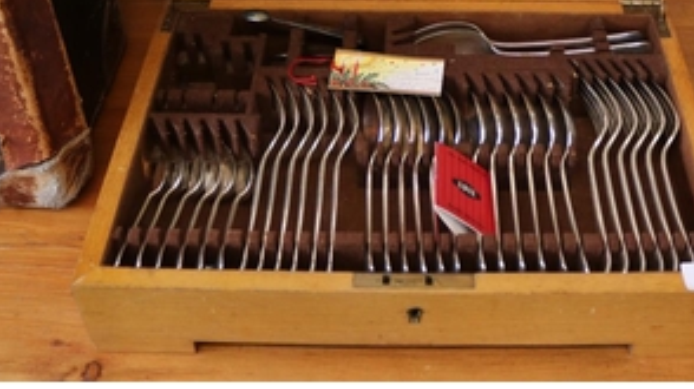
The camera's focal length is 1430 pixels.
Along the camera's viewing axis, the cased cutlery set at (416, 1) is 119.3 cm out.
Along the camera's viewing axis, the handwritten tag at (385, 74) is 111.3 cm out.
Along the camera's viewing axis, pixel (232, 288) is 96.3 cm out.
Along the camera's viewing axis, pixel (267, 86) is 111.8 cm out.
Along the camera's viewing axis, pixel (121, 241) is 100.2 cm out.
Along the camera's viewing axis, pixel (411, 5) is 119.1 cm out.
